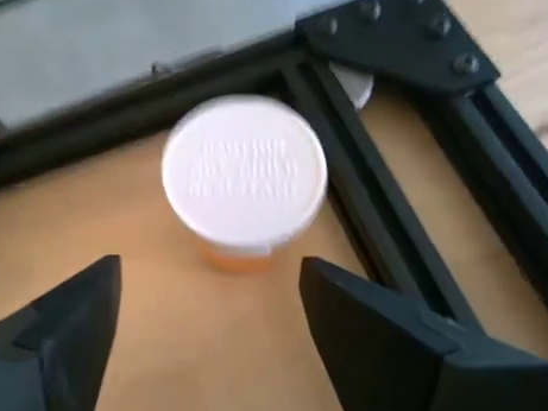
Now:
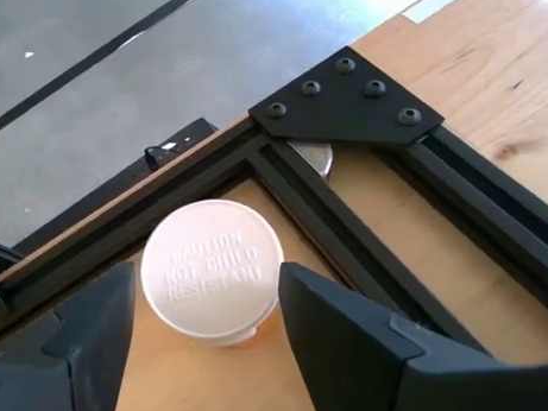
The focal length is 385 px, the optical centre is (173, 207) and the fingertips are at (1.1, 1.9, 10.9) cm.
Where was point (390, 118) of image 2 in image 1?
[445, 62]
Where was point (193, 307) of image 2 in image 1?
[211, 206]
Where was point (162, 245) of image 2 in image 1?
[196, 133]
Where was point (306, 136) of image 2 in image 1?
[352, 59]
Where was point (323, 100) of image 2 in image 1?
[380, 28]
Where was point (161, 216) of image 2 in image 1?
[182, 107]
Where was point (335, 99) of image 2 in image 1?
[393, 29]
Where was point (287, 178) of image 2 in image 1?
[318, 102]
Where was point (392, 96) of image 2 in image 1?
[454, 40]
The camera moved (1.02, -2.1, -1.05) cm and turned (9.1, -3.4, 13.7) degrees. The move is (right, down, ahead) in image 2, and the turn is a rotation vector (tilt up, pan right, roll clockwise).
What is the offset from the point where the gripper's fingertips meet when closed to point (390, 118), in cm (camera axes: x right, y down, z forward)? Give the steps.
Match in image 1: (445, 62)
Lens distortion: small
Corrected for the turn = (445, 62) rotated by (-9.1, 3.4, -13.7) degrees = (428, 63)
Shift in y = 63 − 118 = -55 px
Pixels from centre = 63 − 207 = -144 px
Depth = (focal length × move down − pixels from centre × move ahead) ÷ shift = (385 × (-2.1) − (-144) × (-1.05)) ÷ (-55) = (-808.5 − 151.2) ÷ (-55) = -959.7 ÷ (-55) = 17.4 cm
Right of the camera = (x − centre x) × depth ÷ focal length = (390 − 173) × 17.4 ÷ 385 = 9.8 cm
Down from the camera = (y − centre y) × depth ÷ focal length = (118 − 207) × 17.4 ÷ 385 = -4.0 cm
From the fingertips = (right, down, depth) − fingertips = (9.8, -4.0, 17.4) − (1.1, 1.9, 10.9) = (8.7, -5.9, 6.5) cm
Would the fingertips close on that exact spot? no
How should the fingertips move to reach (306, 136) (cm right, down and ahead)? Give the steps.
Match in image 1: (352, 59)
Lens distortion: small
Corrected for the turn = (352, 59) rotated by (-9.1, 3.4, -13.7) degrees = (337, 83)
Shift in y = 83 − 136 = -53 px
Pixels from centre = 83 − 207 = -124 px
Depth = (focal length × move down − pixels from centre × move ahead) ÷ shift = (385 × (-2.1) − (-124) × (-1.05)) ÷ (-53) = (-808.5 − 130.2) ÷ (-53) = -938.7 ÷ (-53) = 17.7 cm
Right of the camera = (x − centre x) × depth ÷ focal length = (306 − 173) × 17.7 ÷ 385 = 6.1 cm
Down from the camera = (y − centre y) × depth ÷ focal length = (136 − 207) × 17.7 ÷ 385 = -3.3 cm
From the fingertips = (right, down, depth) − fingertips = (6.1, -3.3, 17.7) − (1.1, 1.9, 10.9) = (5.0, -5.2, 6.8) cm
Would the fingertips close on that exact spot? no
